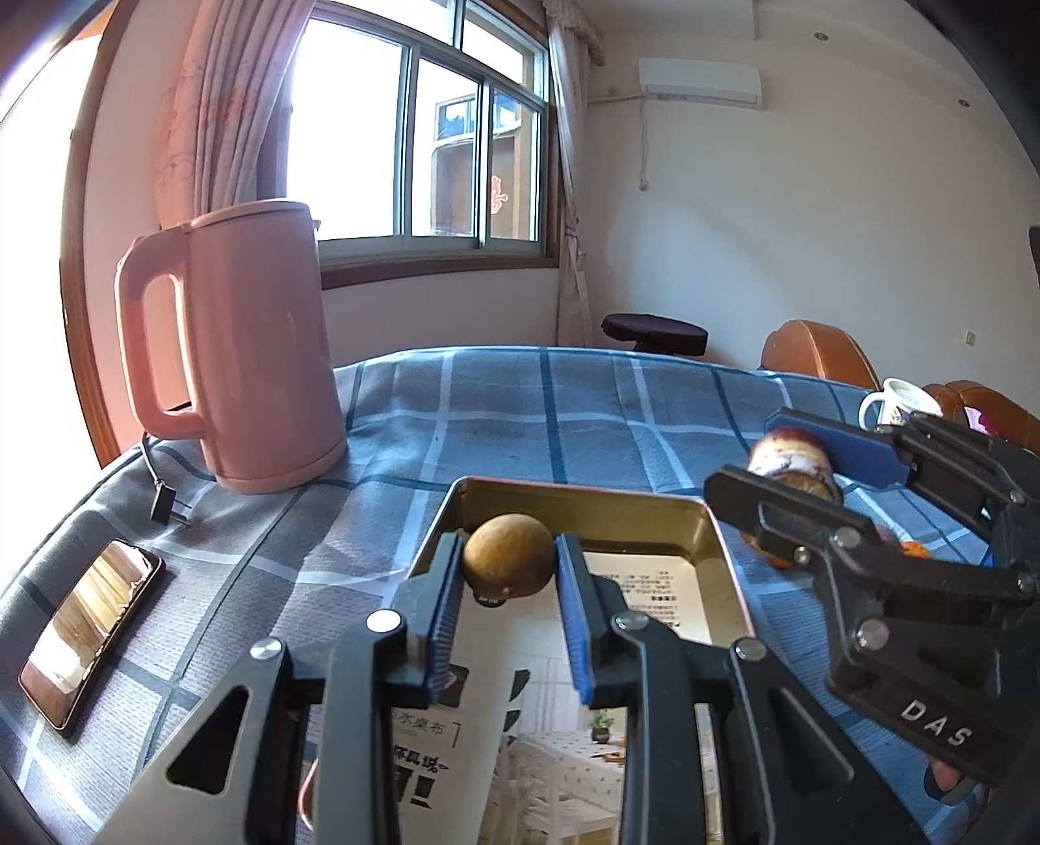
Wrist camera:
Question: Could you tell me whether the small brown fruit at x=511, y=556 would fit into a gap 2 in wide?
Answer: yes

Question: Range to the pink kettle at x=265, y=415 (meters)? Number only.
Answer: 0.268

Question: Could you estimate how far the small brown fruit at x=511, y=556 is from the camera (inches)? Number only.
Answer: 4.1

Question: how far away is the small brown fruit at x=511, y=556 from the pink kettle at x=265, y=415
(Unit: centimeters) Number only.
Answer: 25.6

